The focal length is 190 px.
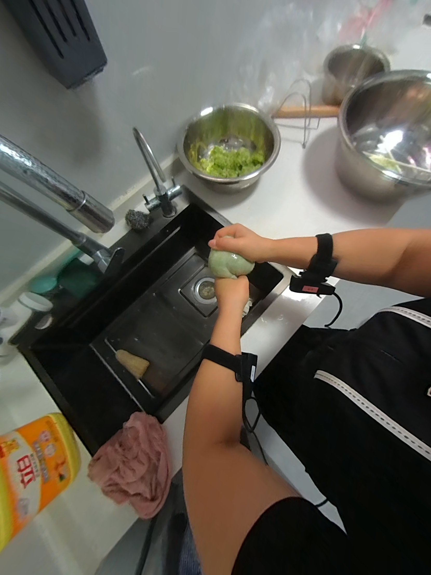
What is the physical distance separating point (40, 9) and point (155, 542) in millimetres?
957

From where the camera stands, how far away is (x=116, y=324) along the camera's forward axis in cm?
68.3

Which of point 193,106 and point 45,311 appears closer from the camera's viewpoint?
point 45,311

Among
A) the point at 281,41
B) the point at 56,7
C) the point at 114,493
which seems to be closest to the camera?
the point at 56,7

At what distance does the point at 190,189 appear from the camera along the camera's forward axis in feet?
1.914

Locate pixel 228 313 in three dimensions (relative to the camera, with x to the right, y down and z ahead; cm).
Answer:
(2.1, 4.3, 30.8)

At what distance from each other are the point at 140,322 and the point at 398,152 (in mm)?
1007

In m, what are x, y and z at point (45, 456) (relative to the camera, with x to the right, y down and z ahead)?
(-0.308, 0.307, 0.341)

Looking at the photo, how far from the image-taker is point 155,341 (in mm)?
679

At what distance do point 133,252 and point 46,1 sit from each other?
0.411m

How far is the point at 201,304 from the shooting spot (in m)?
0.715

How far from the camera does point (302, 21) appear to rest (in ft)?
1.530

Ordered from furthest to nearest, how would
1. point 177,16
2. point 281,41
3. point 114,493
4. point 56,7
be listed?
point 281,41, point 177,16, point 114,493, point 56,7

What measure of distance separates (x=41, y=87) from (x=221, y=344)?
24.72 inches

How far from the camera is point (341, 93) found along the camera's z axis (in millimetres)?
600

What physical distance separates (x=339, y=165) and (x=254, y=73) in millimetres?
354

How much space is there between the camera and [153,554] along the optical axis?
1.351 feet

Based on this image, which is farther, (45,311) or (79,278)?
(79,278)

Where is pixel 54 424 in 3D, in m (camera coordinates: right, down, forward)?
(-0.339, 0.289, 0.396)

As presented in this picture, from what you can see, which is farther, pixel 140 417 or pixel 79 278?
pixel 79 278

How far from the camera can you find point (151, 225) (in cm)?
55.9

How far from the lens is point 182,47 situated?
495 mm

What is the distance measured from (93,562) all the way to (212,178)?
83.8 cm
